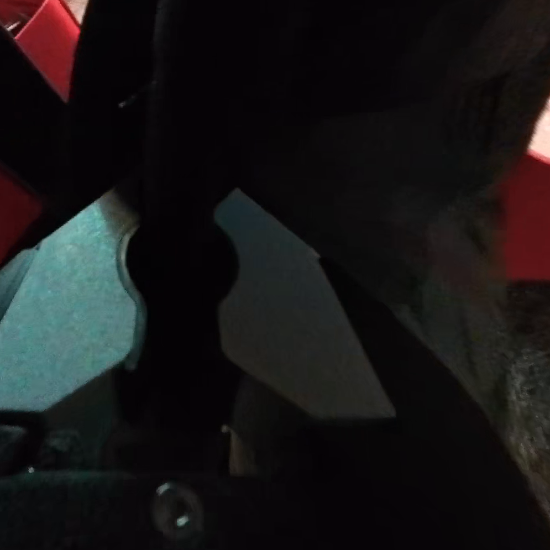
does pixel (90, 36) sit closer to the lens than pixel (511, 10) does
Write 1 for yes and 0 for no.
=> 1
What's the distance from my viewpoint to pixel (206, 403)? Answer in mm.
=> 118 mm
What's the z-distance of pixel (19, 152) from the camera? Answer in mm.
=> 348 mm
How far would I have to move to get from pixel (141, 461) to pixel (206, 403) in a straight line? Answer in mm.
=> 25 mm
